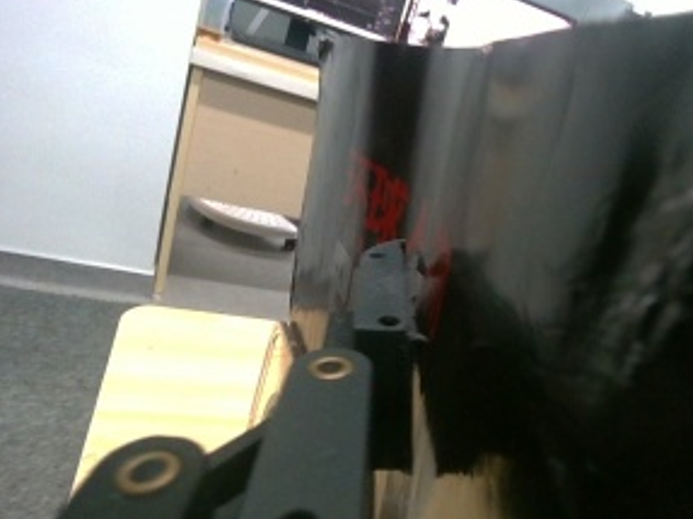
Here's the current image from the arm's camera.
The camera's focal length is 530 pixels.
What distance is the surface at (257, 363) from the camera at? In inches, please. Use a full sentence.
The z-distance from the camera to the surface at (257, 363) is 17.2 in.

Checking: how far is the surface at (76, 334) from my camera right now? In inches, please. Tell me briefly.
The depth of the surface at (76, 334) is 53.2 in.

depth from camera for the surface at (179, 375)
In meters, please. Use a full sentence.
In this image, the depth of the surface at (179, 375) is roughly 0.397 m.

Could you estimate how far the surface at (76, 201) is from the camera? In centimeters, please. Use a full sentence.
From where the picture was taken, the surface at (76, 201) is about 144.8 cm away.

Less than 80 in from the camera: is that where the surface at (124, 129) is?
Yes.

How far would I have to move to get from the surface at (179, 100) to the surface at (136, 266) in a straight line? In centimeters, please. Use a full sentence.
The segment joining the surface at (179, 100) and the surface at (136, 266) has a length of 50.1 cm.

